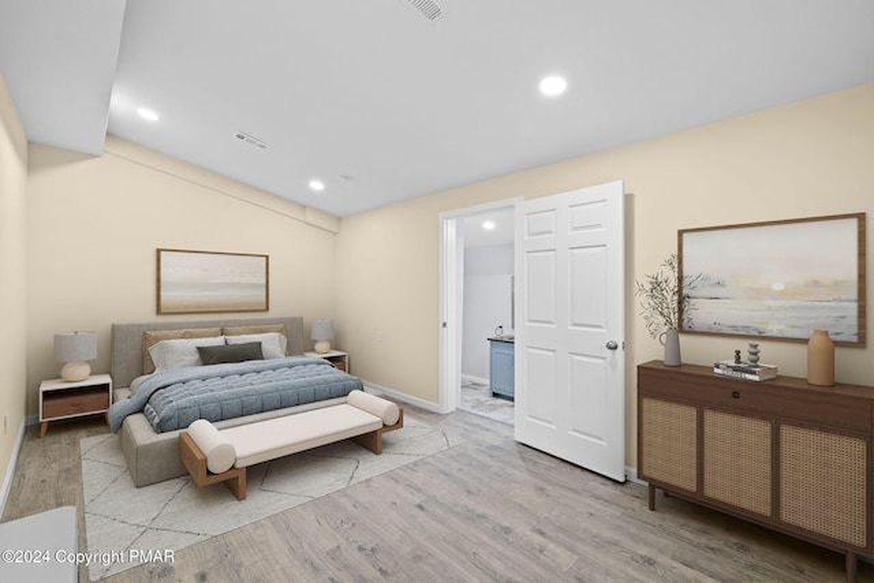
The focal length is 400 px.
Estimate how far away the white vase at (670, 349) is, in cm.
256.8
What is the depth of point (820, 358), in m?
2.05
